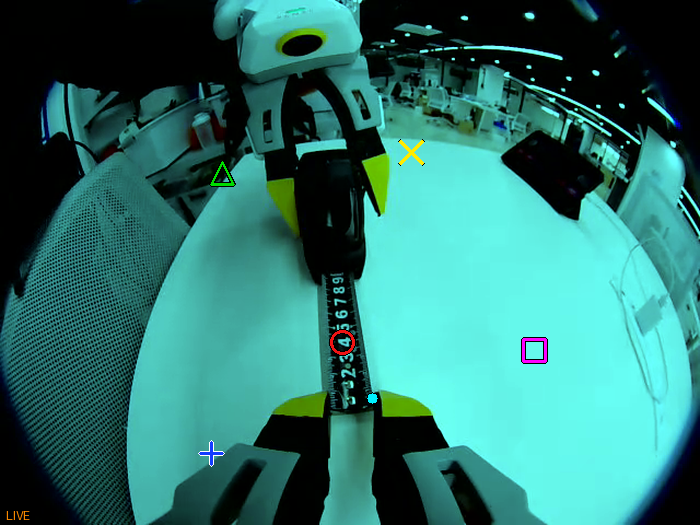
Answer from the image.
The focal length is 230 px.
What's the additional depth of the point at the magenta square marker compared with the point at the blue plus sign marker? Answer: 42 mm.
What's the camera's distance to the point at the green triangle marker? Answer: 1042 mm.
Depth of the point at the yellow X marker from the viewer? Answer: 370 mm.
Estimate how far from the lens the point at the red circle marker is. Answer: 137 mm.
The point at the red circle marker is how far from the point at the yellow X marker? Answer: 375 mm.
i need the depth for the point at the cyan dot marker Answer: 114 mm.
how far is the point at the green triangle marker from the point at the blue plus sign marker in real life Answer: 1328 mm.
